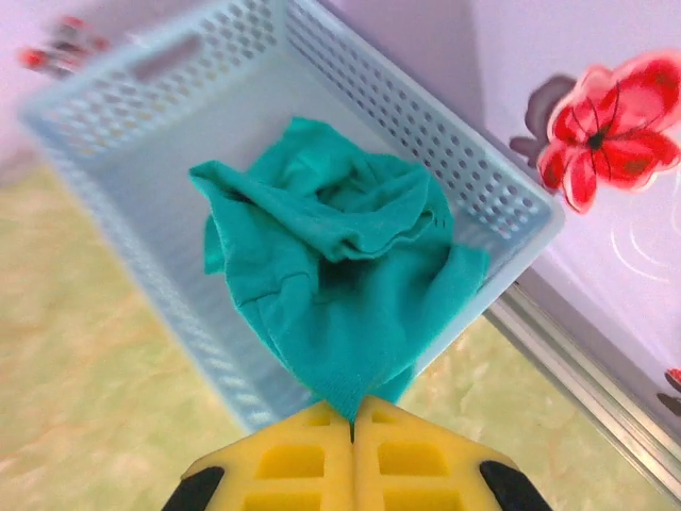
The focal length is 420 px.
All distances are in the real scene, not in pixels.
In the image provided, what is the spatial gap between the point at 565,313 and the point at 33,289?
45.3 centimetres

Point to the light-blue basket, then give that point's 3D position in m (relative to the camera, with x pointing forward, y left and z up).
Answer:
(511, 208), at (0.322, -0.131, 0.037)

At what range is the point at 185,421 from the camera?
0.308m

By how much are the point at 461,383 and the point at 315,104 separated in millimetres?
289

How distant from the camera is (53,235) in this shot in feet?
1.175

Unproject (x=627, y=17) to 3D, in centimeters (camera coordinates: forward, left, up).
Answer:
(19.6, -13.6, 11.4)

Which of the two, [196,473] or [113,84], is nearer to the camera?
[196,473]

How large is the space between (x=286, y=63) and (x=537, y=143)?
0.269m

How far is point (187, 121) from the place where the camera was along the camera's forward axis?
39.2 centimetres

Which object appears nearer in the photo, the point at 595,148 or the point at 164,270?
the point at 595,148

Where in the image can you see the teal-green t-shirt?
(341,266)

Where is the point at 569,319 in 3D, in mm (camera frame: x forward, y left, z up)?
(359, -197, -56)

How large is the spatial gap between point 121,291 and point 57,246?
0.074 meters

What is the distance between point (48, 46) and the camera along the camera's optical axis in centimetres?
35.2

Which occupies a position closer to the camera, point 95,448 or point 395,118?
point 95,448

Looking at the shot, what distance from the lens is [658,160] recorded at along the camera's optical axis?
0.227 meters

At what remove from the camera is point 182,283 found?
341 mm

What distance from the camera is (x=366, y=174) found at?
34.2cm

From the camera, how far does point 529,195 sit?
0.984 feet
